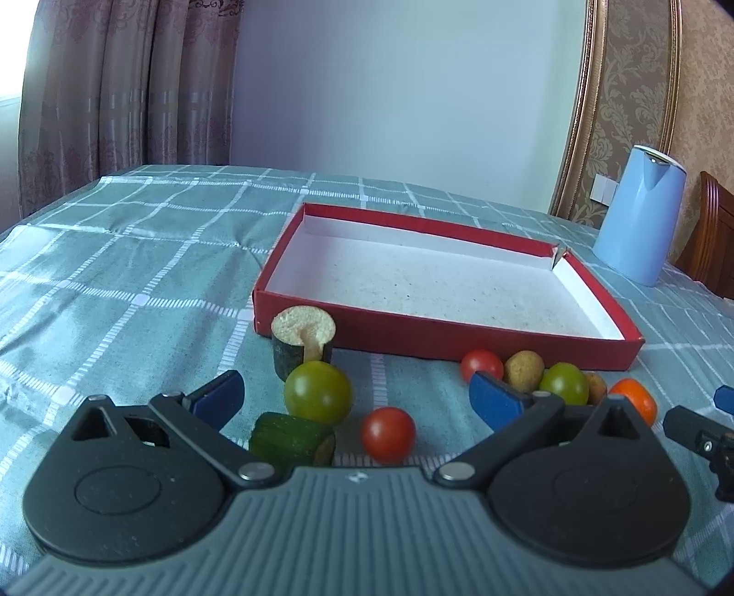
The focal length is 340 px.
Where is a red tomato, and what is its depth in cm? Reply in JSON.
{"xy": [388, 433], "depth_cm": 14.3}
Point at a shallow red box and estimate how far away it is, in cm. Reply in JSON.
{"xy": [441, 339], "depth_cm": 20.6}
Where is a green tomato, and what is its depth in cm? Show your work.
Location: (318, 392)
Endpoints: (285, 382), (352, 401)
Apparent size = √((352 - 285)² + (401 - 382)²) = 70 px
Real size ≈ 3.3 cm
Depth = focal length × real size / apparent size = 340 × 3.3 / 70 = 16.0 cm
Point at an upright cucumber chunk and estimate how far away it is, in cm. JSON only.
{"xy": [303, 342], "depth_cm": 17.4}
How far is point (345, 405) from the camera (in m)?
0.155
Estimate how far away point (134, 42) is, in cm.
55.5
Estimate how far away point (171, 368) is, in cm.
17.4
